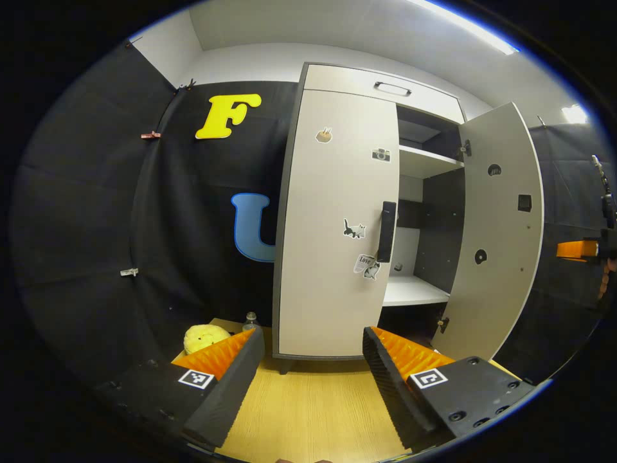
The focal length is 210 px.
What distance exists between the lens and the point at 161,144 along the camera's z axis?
72.5 cm

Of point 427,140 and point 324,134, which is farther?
point 427,140

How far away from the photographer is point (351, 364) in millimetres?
611

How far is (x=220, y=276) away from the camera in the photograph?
0.819 m

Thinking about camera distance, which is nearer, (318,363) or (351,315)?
(351,315)

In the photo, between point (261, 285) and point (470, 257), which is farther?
point (261, 285)

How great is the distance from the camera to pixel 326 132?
0.440 meters

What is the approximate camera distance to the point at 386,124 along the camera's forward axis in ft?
1.460

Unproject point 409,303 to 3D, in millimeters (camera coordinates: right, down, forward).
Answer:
(286, 231, 498)

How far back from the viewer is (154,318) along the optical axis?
74.9 cm

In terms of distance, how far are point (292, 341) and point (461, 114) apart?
979 mm

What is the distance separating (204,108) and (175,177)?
42.6cm

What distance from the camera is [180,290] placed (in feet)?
2.653

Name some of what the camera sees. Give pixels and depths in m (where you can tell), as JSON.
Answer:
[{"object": "cabinet", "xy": [350, 211], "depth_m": 0.451}, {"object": "yellow plush", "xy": [205, 335], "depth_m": 0.573}, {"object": "dark handle", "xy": [387, 221], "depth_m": 0.418}, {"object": "bottle", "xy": [250, 321], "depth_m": 0.612}, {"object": "wooden floor", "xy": [313, 411]}]

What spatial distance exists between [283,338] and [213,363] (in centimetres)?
46.5

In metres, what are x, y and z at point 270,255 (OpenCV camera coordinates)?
(-0.153, 0.111, 0.821)

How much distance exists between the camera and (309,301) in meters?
0.467

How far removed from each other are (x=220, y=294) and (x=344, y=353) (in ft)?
1.984
